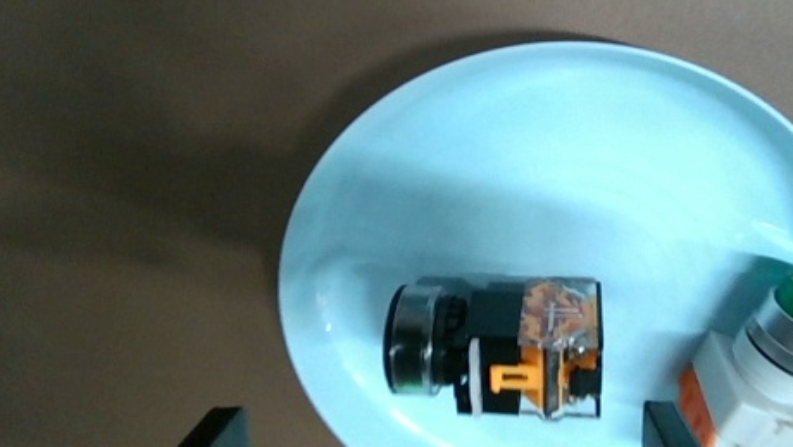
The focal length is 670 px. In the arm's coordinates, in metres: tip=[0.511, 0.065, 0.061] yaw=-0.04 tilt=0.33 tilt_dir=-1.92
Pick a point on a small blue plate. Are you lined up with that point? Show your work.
Small blue plate: pixel (573, 144)
Spot straight below the gripper: (471, 315)
Gap right in the picture ≈ 0.029 m
Gap up in the picture ≈ 0.046 m
Picture right, in the arm's axes = (cos(yaw), sin(yaw)) = (cos(-0.04), sin(-0.04)) = (0.999, -0.040)
Picture up, in the arm's axes = (-sin(yaw), cos(yaw)) = (0.040, 0.999)
Move = gap right · picture right + gap up · picture up = 0.029 · (0.999, -0.040) + 0.046 · (0.040, 0.999) = (0.031, 0.045) m
New position = tip + move = (0.511, 0.065) + (0.031, 0.045) = (0.542, 0.110) m
Length of the move = √(0.031² + 0.045²) = 0.055 m
Lined up (within 0.02 m)? 0.055 ≥ 0.02, so no
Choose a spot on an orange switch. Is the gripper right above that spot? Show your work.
Orange switch: pixel (499, 346)
Spot straight below the gripper: (471, 315)
Gap right in the picture ≈ 0.008 m
Gap up in the picture ≈ -0.006 m
Picture right, in the arm's axes = (cos(yaw), sin(yaw)) = (cos(-0.04), sin(-0.04)) = (0.999, -0.040)
Picture up, in the arm's axes = (-sin(yaw), cos(yaw)) = (0.040, 0.999)
Move = gap right · picture right + gap up · picture up = 0.008 · (0.999, -0.040) + (-0.006) · (0.040, 0.999) = (0.008, -0.006) m
New position = tip + move = (0.511, 0.065) + (0.008, -0.006) = (0.519, 0.059) m
Length of the move = √(0.008² + (-0.006)²) = 0.010 m
Lined up (within 0.02 m)? 0.010 < 0.02, so yes
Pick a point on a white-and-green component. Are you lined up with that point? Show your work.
White-and-green component: pixel (778, 365)
Spot straight below the gripper: (471, 315)
Gap right in the picture ≈ 0.092 m
Gap up in the picture ≈ -0.012 m
Picture right, in the arm's axes = (cos(yaw), sin(yaw)) = (cos(-0.04), sin(-0.04)) = (0.999, -0.040)
Picture up, in the arm's axes = (-sin(yaw), cos(yaw)) = (0.040, 0.999)
Move = gap right · picture right + gap up · picture up = 0.092 · (0.999, -0.040) + (-0.012) · (0.040, 0.999) = (0.091, -0.016) m
New position = tip + move = (0.511, 0.065) + (0.091, -0.016) = (0.602, 0.049) m
Length of the move = √(0.091² + (-0.016)²) = 0.092 m
Lined up (within 0.02 m)? 0.092 ≥ 0.02, so no
